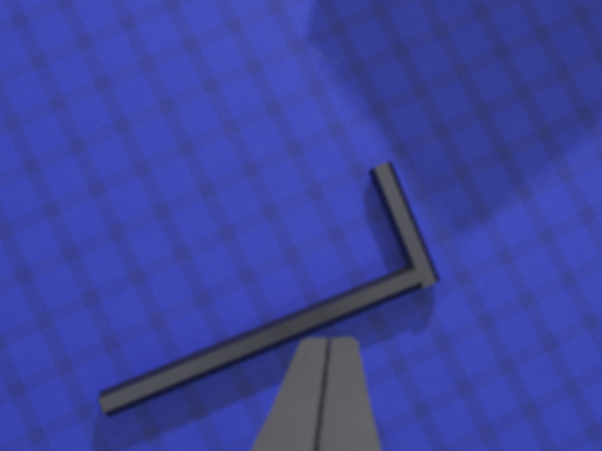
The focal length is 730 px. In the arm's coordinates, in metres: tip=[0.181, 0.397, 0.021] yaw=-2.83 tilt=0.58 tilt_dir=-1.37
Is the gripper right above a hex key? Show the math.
Hex key: at (296, 320)
Spot straight below the gripper: (332, 338)
Gap right in the picture ≈ -0.007 m
Gap up in the picture ≈ 0.004 m
Picture right, in the arm's axes = (cos(yaw), sin(yaw)) = (cos(-2.83), sin(-2.83)) = (-0.952, -0.307)
Picture up, in the arm's axes = (-sin(yaw), cos(yaw)) = (0.307, -0.952)
Move = gap right × picture right + gap up × picture up = -0.007 × (-0.952, -0.307) + 0.004 × (0.307, -0.952) = (0.008, -0.002) m
Goal = tip + move = (0.181, 0.397) + (0.008, -0.002) = (0.189, 0.395) m
Distance to move = √(0.008² + (-0.002)²) = 0.008 m
Lined up (within 0.02 m)? 0.008 < 0.02, so yes
